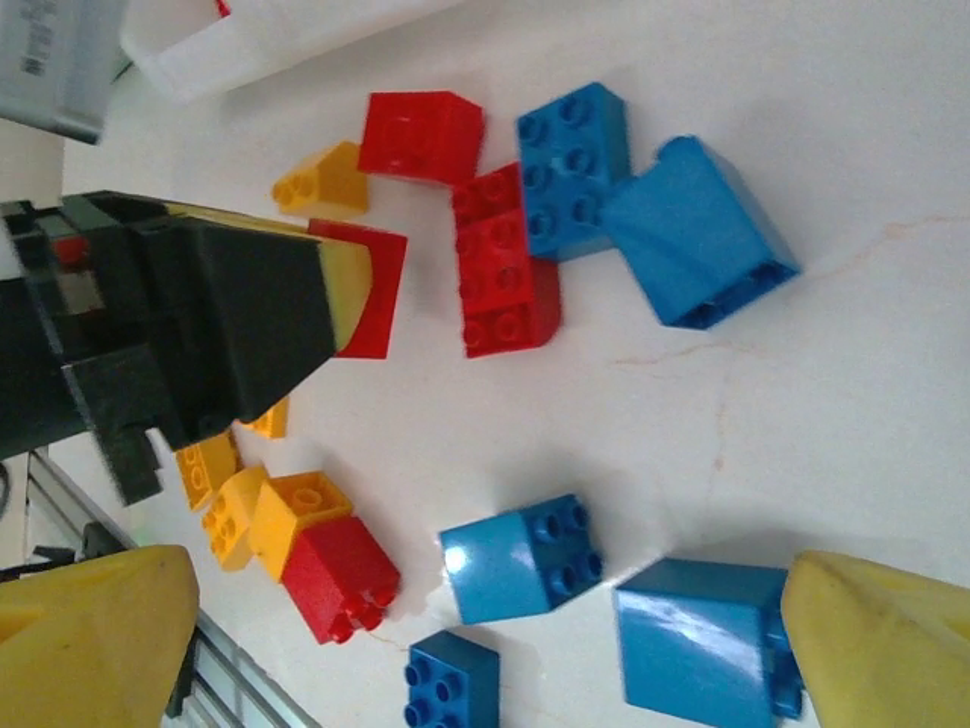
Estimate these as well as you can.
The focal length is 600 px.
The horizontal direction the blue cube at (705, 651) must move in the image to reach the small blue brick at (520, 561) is left.
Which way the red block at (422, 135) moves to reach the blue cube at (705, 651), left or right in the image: right.
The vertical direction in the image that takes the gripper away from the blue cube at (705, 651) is up.
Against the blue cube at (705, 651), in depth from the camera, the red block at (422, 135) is farther.
